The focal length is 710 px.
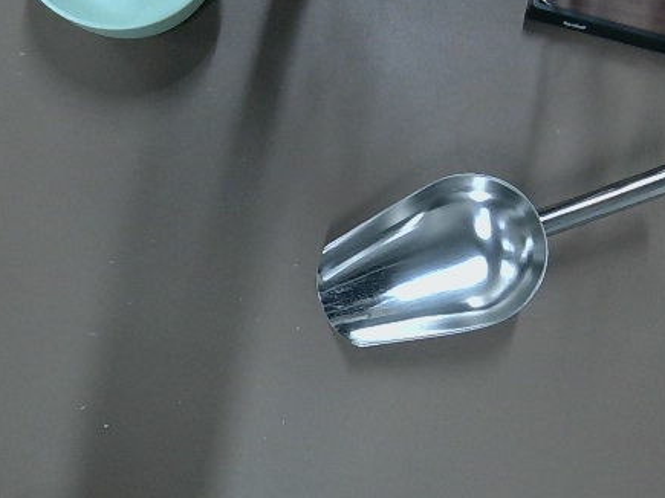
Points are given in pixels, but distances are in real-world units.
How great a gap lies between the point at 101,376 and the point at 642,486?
0.368 m

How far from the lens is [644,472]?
467mm

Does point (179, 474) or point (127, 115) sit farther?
point (127, 115)

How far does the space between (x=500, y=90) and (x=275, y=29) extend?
162mm

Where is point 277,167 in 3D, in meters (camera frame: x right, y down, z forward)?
(-0.038, -0.056, 0.488)

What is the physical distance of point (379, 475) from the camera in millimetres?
462

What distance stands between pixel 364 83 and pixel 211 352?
0.698 feet

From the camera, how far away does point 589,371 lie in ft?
1.559

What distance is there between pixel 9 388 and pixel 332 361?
216 millimetres

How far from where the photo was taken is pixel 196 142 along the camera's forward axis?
0.488 metres

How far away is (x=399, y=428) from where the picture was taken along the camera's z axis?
18.36 inches

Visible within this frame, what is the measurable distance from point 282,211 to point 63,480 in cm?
23.0

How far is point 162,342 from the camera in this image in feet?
1.540

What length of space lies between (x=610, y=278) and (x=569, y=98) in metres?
0.128

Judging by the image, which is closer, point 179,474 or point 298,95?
point 179,474

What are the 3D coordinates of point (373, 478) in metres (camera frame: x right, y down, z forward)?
(0.027, 0.153, 0.462)

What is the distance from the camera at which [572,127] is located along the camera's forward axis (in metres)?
0.498

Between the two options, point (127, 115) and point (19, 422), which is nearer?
point (19, 422)

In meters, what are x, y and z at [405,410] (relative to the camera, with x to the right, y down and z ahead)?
(0.049, 0.108, 0.468)

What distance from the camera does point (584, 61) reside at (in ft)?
1.654

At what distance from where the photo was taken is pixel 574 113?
499 mm
